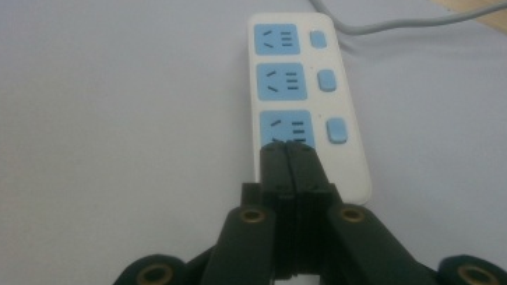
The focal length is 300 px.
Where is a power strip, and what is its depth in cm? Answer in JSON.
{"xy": [302, 104], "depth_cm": 20.9}
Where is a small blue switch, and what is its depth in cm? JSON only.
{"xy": [335, 123], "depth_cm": 20.0}
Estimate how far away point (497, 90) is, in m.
0.263
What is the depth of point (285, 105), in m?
0.208
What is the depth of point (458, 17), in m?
0.270
